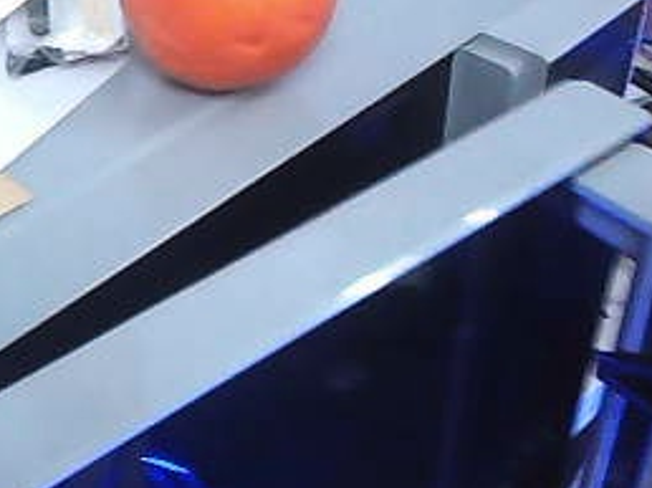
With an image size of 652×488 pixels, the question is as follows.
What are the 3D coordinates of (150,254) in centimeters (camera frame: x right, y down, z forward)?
(-5.3, 0.4, 35.0)

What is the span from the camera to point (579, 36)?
45.5cm

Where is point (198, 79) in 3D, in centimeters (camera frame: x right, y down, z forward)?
(-4.3, -5.6, 39.0)

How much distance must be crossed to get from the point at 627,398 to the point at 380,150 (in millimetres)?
129

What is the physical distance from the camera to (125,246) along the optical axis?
0.348 meters

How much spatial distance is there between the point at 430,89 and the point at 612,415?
0.143 metres

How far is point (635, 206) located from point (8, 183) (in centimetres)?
18.9

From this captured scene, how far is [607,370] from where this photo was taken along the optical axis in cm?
36.0

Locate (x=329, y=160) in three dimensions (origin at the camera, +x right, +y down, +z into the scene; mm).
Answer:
(2, -30, 412)

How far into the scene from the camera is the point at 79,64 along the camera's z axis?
1.369ft

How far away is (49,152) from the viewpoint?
14.89 inches

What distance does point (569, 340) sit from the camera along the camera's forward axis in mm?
378

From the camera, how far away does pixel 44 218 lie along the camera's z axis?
0.354 meters

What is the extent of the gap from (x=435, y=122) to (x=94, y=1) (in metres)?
0.145

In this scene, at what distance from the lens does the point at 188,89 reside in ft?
1.348

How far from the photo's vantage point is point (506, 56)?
449 mm

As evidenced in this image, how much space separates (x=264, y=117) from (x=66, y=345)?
0.373 feet
